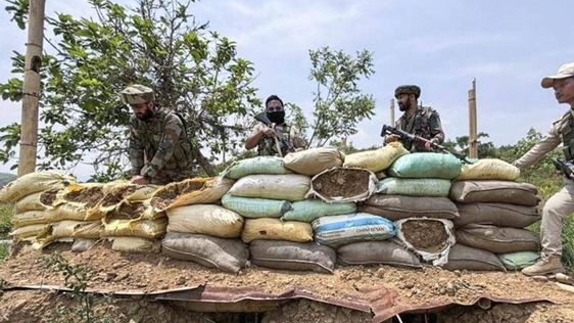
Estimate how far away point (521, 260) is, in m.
2.711
